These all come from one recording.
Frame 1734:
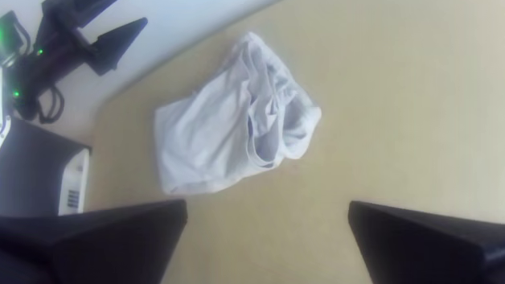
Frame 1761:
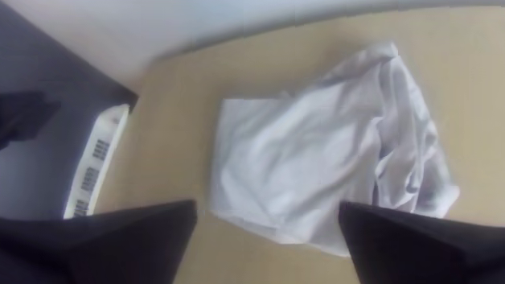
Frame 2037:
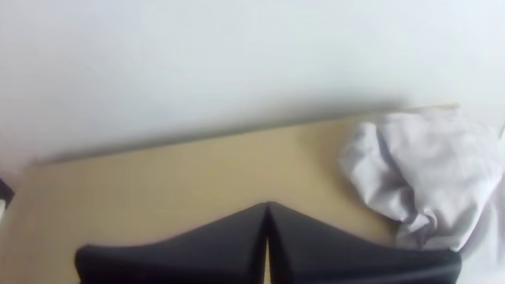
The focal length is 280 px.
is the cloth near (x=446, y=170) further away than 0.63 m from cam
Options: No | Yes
No
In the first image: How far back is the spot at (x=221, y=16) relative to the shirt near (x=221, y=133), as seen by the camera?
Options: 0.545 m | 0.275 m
0.275 m
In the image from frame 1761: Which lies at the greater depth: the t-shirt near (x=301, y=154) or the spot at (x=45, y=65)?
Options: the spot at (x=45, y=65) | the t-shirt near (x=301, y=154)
the spot at (x=45, y=65)
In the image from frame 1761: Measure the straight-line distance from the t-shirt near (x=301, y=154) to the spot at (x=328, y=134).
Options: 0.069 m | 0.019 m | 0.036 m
0.036 m
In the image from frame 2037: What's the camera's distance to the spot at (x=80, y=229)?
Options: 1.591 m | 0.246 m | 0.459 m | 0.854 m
0.459 m
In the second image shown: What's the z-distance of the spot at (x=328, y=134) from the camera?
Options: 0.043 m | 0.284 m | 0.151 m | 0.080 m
0.284 m
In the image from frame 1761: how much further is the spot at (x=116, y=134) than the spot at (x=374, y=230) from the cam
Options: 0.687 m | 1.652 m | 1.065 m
0.687 m
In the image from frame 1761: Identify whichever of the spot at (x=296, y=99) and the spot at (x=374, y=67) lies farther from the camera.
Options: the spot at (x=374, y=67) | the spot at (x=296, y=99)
the spot at (x=296, y=99)
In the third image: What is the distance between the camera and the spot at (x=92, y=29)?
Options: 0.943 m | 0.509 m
0.509 m
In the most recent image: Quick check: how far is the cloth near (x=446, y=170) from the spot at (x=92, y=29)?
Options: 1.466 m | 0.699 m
0.699 m
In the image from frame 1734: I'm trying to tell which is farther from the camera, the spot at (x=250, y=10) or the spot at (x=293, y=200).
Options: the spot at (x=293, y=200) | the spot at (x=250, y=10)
the spot at (x=250, y=10)
